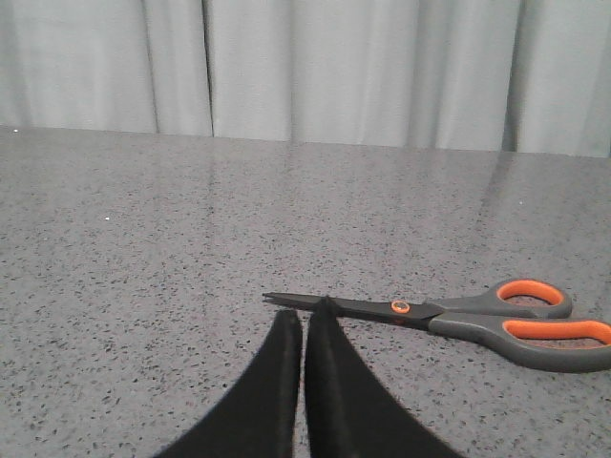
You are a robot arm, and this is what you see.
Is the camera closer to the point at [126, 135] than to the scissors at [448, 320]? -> No.
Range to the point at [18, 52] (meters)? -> 0.589 meters.
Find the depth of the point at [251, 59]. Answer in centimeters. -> 59.2 centimeters.
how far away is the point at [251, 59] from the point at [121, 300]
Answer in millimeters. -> 397 millimeters.
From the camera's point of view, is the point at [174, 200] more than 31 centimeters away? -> Yes.
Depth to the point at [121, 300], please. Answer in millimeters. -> 281 millimeters.
